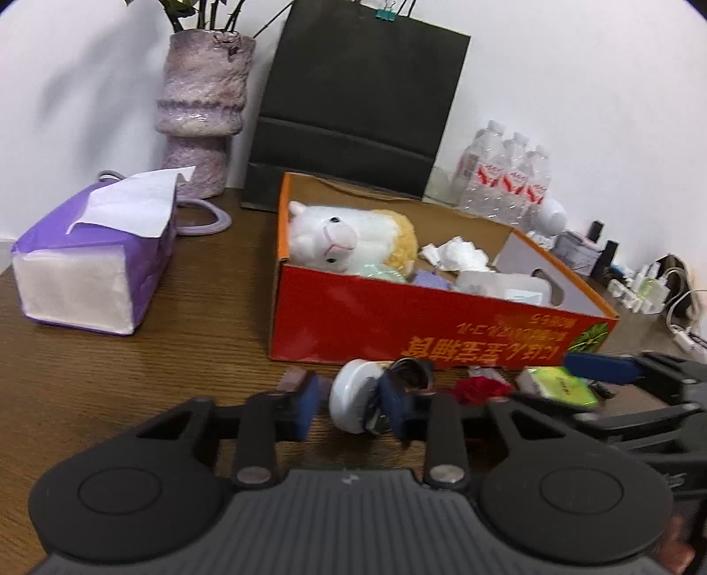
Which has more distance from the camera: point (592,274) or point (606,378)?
point (592,274)

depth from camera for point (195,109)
0.334 meters

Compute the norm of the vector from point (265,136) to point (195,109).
0.102 meters

